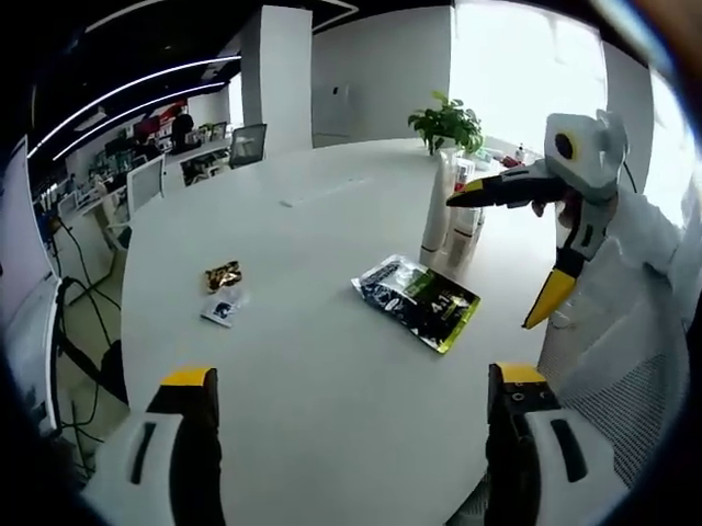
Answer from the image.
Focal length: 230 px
Is the spot at pixel (236, 99) nearer the camera than the spot at pixel (346, 437), or is it the reverse? Answer: Looks like the spot at pixel (346, 437).
Can you tell me whether the spot at pixel (385, 456) or the spot at pixel (207, 253) is closer to the camera? Answer: It's the spot at pixel (385, 456).
Compare the depth of the spot at pixel (307, 199) and the spot at pixel (410, 250). Which is farther? Answer: It's the spot at pixel (307, 199).
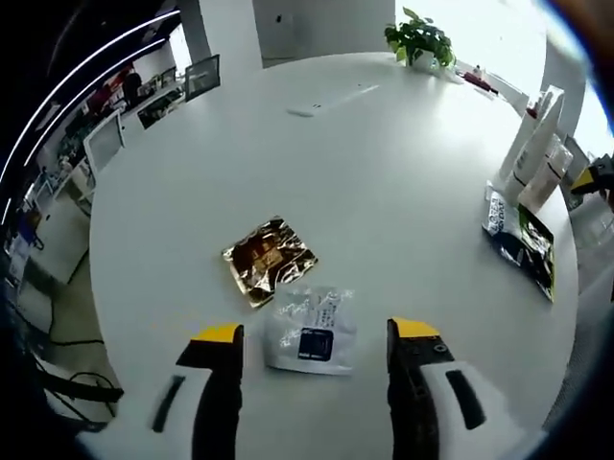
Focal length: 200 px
Is the spot at pixel (342, 391) nearer the camera than the spot at pixel (398, 315), or is it the reverse? Answer: Looks like the spot at pixel (342, 391).
Can you tell me whether the spot at pixel (337, 287) or the spot at pixel (407, 209) is closer to the camera? Answer: It's the spot at pixel (337, 287).
Compare the depth of the spot at pixel (193, 141) and the spot at pixel (313, 367). Which is farther? Answer: It's the spot at pixel (193, 141).
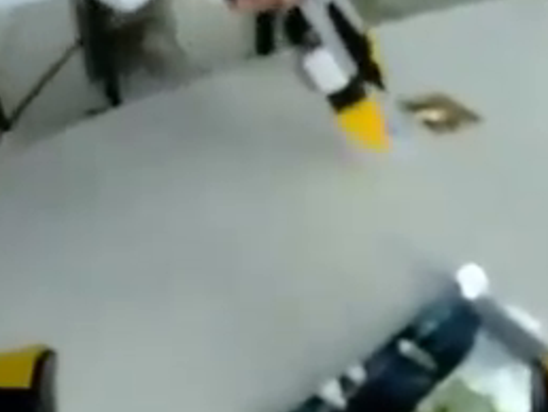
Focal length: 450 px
Is the spot at pixel (177, 328) nearer the camera than the spot at pixel (272, 96), or is it the reverse? Answer: Looks like the spot at pixel (177, 328).
Can you tell me whether the spot at pixel (264, 270) or the spot at pixel (436, 15) is closer to the camera? Answer: It's the spot at pixel (264, 270).
Compare the depth of the spot at pixel (162, 66) and the spot at pixel (56, 243). Which is farther? Answer: It's the spot at pixel (162, 66).
